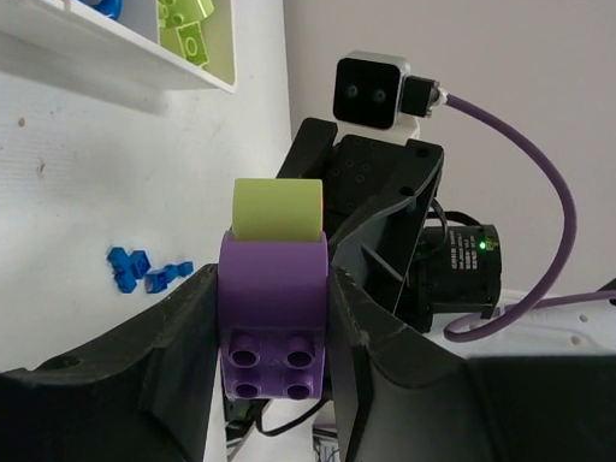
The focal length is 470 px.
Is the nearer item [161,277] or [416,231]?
[416,231]

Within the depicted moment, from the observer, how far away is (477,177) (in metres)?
0.77

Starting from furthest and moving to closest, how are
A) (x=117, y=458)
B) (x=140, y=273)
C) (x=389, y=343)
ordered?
(x=140, y=273) → (x=389, y=343) → (x=117, y=458)

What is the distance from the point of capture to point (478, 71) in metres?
0.75

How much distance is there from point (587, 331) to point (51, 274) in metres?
0.40

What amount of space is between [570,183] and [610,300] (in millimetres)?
394

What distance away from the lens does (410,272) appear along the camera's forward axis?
32.3cm

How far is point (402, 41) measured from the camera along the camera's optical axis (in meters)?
0.77

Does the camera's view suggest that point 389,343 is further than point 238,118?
No

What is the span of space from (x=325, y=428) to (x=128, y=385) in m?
0.85

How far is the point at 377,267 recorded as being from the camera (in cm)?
23.7

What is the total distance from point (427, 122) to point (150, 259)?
21.90 inches

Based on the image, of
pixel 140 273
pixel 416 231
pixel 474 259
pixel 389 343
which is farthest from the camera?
pixel 140 273

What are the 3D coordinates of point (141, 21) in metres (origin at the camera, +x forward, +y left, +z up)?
(0.309, 0.112, 0.141)

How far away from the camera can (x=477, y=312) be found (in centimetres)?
34.4

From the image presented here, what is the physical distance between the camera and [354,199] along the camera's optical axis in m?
0.26

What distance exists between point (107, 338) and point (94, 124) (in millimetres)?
261

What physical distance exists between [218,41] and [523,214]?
1.891 ft

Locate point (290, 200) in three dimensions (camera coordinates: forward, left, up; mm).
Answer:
(151, 6, 10)

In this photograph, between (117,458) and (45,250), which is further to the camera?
(45,250)

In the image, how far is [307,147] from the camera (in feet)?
0.88

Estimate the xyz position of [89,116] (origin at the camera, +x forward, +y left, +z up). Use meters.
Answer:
(0.304, 0.144, 0.076)

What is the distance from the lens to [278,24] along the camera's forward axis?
2.412 feet
